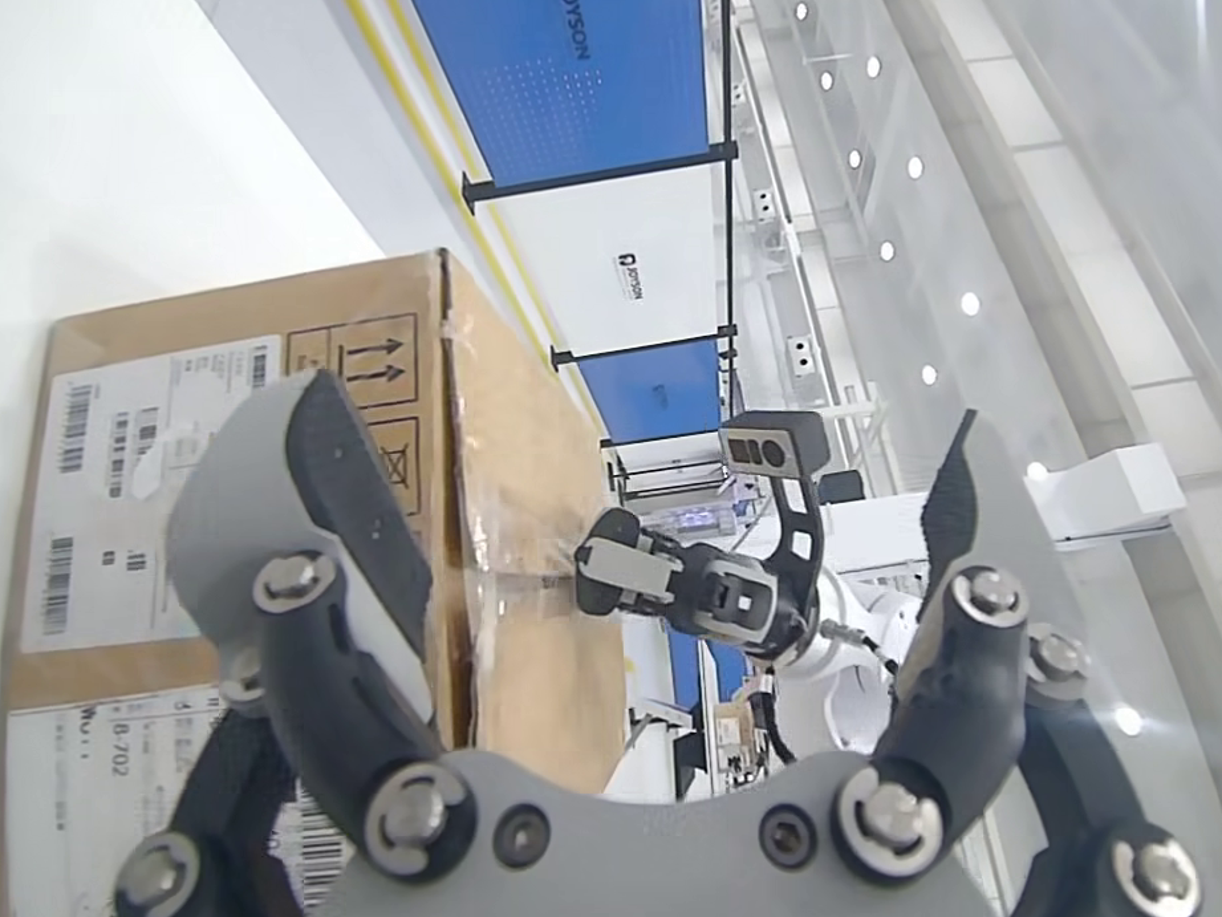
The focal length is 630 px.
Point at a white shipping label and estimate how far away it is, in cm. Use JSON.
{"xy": [128, 431], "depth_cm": 22.1}
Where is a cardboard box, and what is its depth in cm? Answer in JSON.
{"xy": [109, 704], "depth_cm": 19.6}
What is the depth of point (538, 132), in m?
2.499
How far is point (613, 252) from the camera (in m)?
3.175
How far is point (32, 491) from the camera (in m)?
0.219
